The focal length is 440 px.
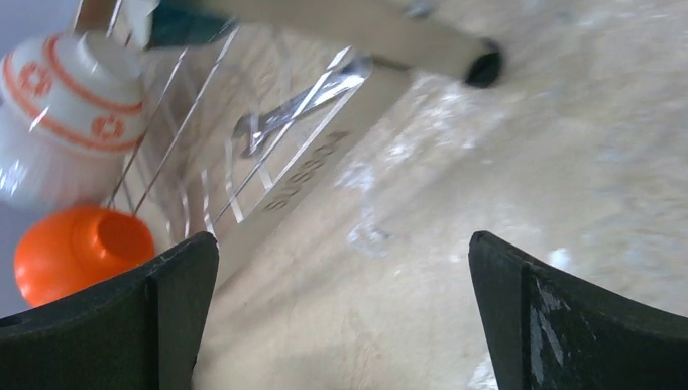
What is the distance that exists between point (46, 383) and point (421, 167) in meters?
0.199

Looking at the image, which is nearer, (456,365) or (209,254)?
(209,254)

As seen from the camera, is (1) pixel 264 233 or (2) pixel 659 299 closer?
(2) pixel 659 299

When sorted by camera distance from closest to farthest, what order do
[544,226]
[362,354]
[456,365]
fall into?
[544,226] < [456,365] < [362,354]

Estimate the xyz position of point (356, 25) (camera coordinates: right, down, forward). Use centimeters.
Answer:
(0.4, -5.7, 14.7)

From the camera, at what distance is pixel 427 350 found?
245 millimetres

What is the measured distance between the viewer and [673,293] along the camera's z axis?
16.5cm

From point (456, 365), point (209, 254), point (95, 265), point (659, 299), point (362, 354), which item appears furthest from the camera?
point (95, 265)

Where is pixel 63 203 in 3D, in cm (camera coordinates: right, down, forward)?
(-23.6, 0.7, 36.8)

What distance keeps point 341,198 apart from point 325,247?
1.47 inches

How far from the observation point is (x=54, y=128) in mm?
348

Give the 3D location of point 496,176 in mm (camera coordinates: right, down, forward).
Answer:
(74, -9, 210)

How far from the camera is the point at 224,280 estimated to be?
1.280 feet

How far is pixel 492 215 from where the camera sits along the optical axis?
21.3 cm

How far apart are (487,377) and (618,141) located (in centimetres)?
12.8

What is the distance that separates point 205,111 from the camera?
1.295ft

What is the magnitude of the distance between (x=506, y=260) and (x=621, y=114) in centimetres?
10.1

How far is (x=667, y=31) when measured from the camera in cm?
16.0

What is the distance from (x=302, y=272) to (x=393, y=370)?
0.095 meters

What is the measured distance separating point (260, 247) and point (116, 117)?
16.2 centimetres

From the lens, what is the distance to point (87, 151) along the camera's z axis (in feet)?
1.175

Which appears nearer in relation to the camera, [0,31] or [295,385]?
[295,385]

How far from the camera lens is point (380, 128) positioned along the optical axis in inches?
10.15
